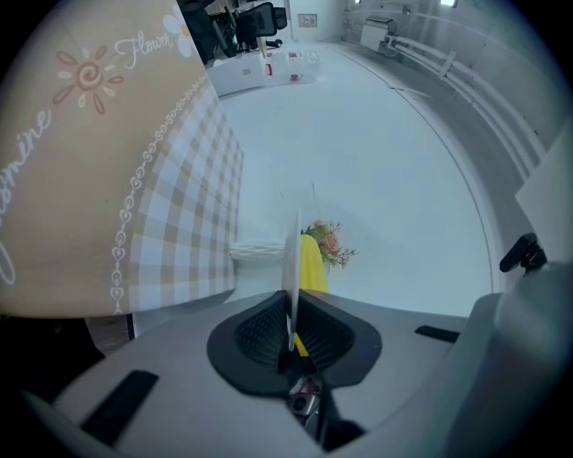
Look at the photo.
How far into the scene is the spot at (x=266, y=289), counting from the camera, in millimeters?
454 mm

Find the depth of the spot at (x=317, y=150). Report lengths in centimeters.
62.5 cm

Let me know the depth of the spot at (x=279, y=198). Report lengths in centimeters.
55.6 cm

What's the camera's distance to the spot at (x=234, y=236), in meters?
0.495 m

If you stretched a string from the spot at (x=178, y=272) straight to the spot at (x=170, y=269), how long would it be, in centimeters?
2.0 cm

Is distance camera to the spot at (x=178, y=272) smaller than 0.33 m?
yes

